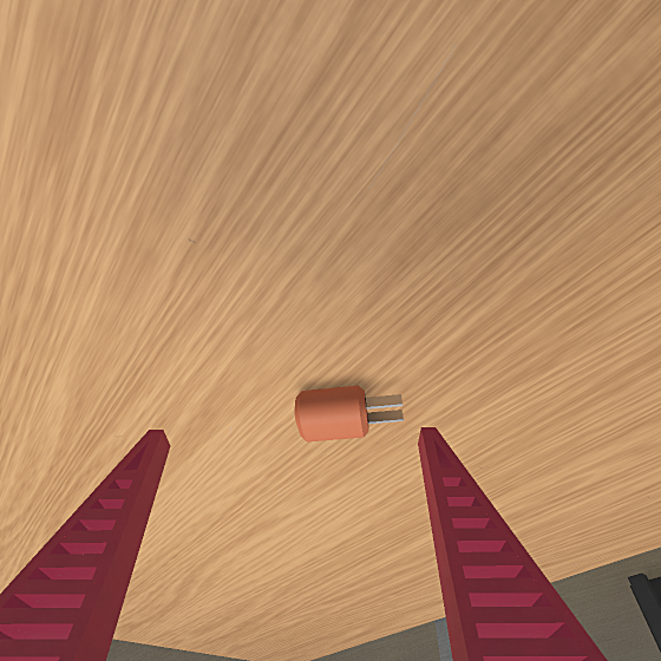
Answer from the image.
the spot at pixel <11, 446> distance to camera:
26.6 cm
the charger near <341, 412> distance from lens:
21.2 cm
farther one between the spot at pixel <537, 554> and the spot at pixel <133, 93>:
the spot at pixel <537, 554>
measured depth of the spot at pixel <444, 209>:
16.0 cm
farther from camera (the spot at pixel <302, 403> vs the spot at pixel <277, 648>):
the spot at pixel <277, 648>
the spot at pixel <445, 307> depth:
19.1 cm
